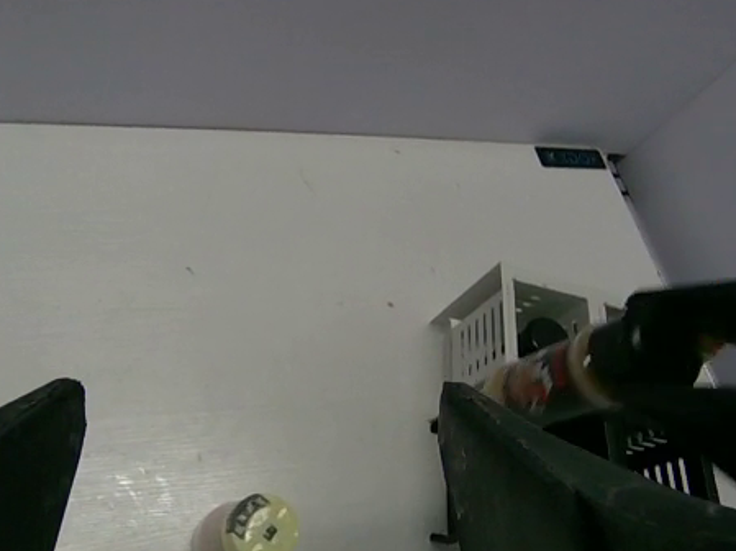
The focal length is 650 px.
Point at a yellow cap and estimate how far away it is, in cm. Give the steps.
Location: (263, 528)
Endpoints: (225, 531), (299, 531)
Span in pixels = 299 - 225 = 74 px
Real span ~ 4.9 cm
Distance from the camera = focal length * real span / span in pixels = 650 * 4.9 / 74 = 43.0 cm
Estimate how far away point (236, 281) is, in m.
0.622
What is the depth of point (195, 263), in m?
0.617
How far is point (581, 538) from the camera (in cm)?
7.8
